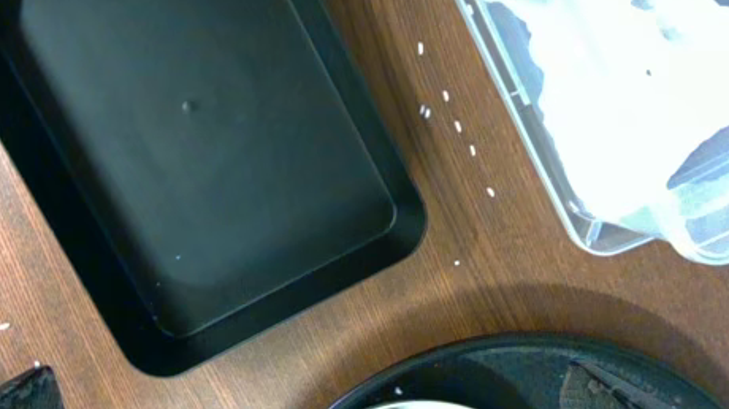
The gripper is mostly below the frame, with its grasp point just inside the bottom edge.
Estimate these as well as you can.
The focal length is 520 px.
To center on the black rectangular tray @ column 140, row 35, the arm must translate left.
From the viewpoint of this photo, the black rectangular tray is 31 cm away.
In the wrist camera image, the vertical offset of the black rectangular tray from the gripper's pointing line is 3 cm up.
